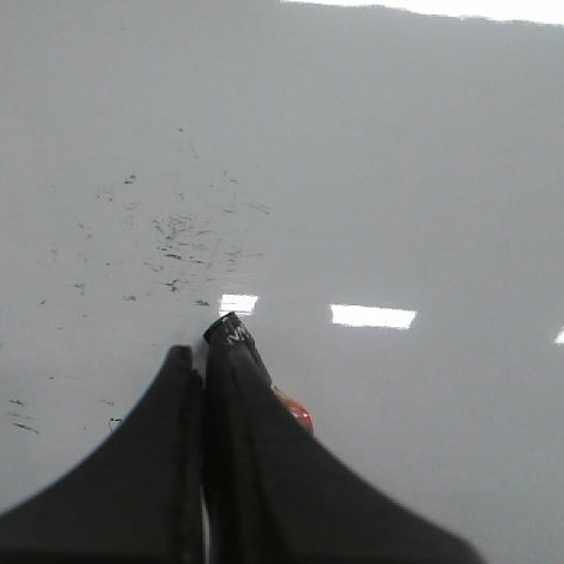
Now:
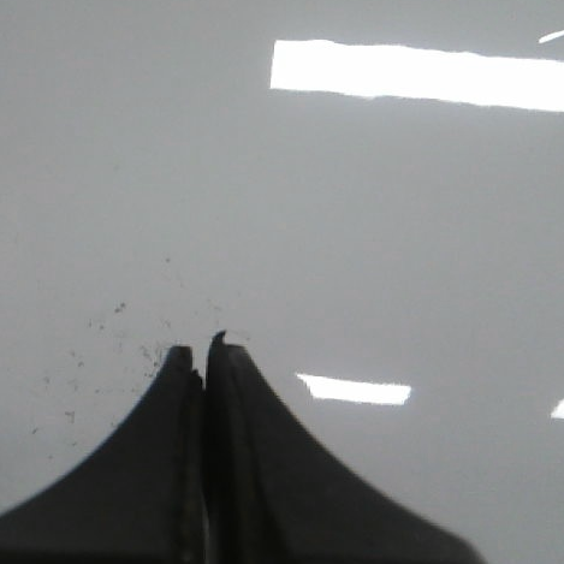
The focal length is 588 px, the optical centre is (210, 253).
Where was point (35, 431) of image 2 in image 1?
[44, 303]
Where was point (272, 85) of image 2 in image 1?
out of view
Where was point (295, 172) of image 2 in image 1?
[320, 34]
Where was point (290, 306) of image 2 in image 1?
[312, 179]
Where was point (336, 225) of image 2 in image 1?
[363, 93]
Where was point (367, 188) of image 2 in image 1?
[399, 52]
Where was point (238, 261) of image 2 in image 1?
[257, 131]
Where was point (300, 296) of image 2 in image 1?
[322, 169]
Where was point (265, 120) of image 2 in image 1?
out of view
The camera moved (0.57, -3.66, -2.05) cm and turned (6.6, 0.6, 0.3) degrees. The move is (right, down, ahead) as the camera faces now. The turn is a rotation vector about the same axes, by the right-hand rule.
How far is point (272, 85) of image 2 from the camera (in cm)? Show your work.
In image 1: out of view, so can't triangulate
Depth by eye ≈ 40.3 cm
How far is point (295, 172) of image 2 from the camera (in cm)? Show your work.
In image 1: (320, 34)
Lens distortion: small
Without the rotation = (320, 34) rotated by (-6.6, -0.6, -0.3) degrees = (309, 108)
Disparity in y = 108 - 172 = -64 px
Pixels from centre = 108 - 253 = -145 px
Depth = (focal length * move down - pixels from centre * move ahead) / disparity = (588 * (-3.66) - (-145) * (-2.05)) / (-64) = (-2152.08 - 297.25) / (-64) = -2449.33 / (-64) = 38.3 cm
